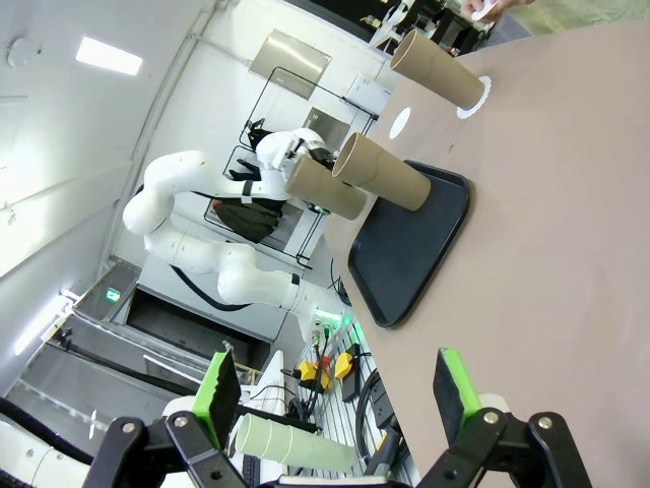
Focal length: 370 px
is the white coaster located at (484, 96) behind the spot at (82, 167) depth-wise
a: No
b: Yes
a: No

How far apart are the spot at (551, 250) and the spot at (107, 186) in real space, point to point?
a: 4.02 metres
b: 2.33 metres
a: 4.02 metres

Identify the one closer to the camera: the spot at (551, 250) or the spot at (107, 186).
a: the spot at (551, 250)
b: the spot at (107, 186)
a: the spot at (551, 250)

